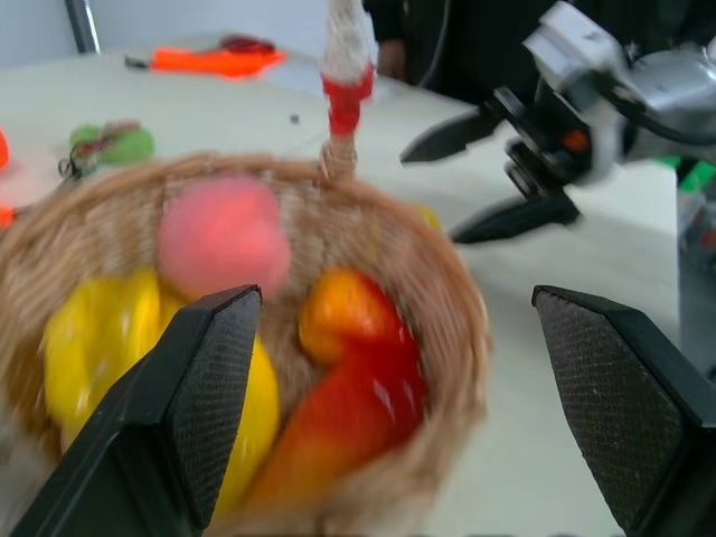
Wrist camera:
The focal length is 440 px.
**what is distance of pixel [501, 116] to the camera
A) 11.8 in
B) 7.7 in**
A)

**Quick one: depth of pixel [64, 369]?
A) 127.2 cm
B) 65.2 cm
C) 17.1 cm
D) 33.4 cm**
C)

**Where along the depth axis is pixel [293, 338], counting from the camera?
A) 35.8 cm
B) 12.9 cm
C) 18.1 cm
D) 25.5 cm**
D)

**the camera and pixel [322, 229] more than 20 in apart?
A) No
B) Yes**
A)

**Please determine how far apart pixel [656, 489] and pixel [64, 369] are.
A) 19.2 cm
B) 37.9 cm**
A)

